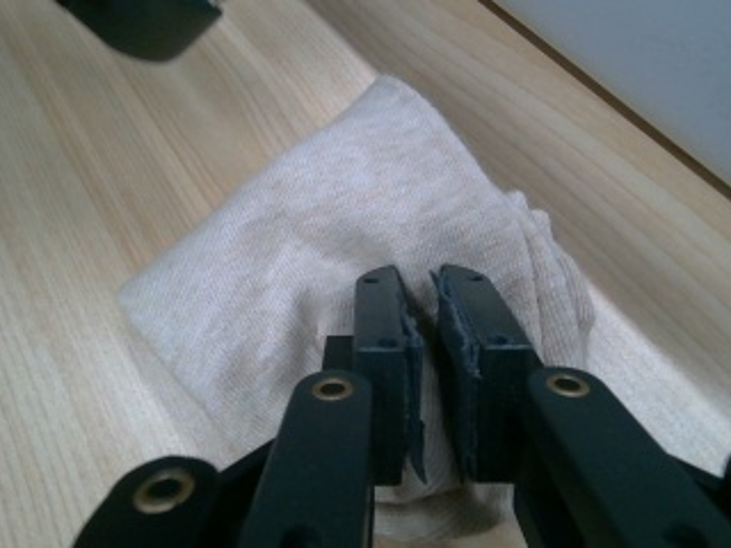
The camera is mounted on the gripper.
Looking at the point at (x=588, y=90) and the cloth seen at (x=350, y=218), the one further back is the point at (x=588, y=90).
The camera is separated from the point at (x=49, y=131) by 158 mm.
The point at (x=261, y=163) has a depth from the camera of 145 mm.
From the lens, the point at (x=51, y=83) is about 167 mm away.
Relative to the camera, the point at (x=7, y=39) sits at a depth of 178 mm.
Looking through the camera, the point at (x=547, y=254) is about 95 mm away.
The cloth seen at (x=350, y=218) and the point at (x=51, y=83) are 135 mm apart.
